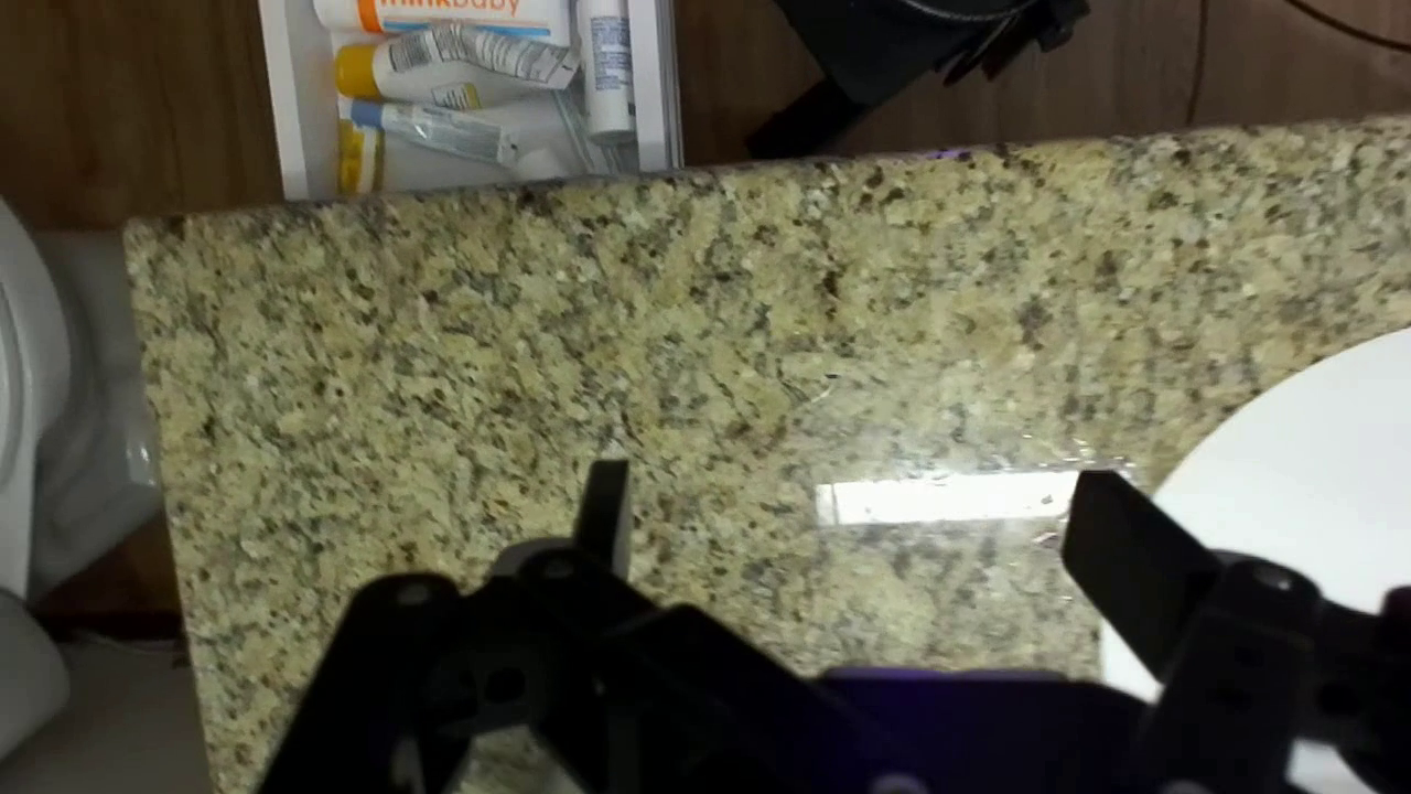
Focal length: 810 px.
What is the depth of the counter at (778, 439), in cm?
45.1
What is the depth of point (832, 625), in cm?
45.4
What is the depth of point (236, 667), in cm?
49.2
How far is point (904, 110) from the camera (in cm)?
122.9
